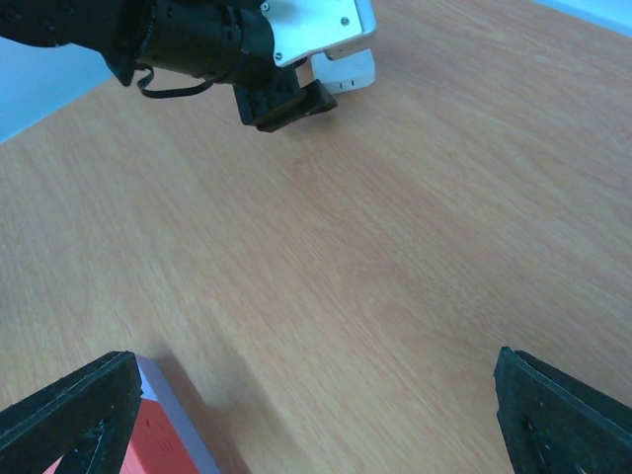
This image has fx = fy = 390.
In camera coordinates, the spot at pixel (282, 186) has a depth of 0.362 m.
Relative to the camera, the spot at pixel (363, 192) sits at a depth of 0.341 m.
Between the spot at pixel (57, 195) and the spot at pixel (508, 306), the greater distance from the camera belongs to the spot at pixel (57, 195).
